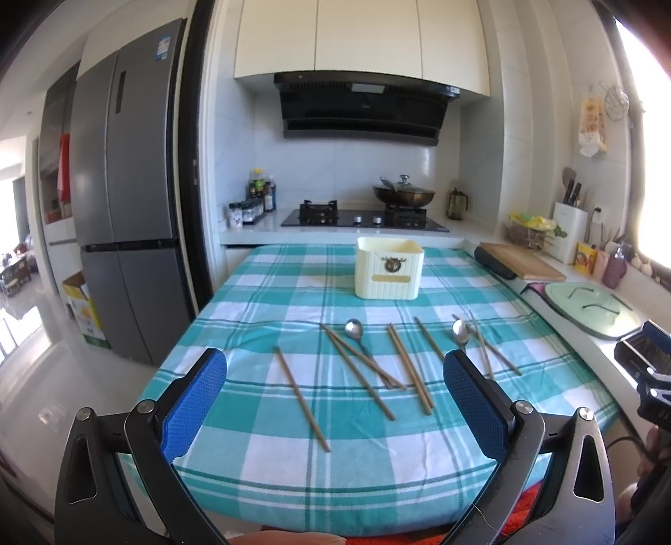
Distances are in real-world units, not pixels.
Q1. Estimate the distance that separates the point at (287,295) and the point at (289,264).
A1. approx. 8.1 inches

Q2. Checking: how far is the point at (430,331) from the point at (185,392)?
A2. approx. 19.9 inches

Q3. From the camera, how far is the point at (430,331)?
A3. approx. 19.9 inches

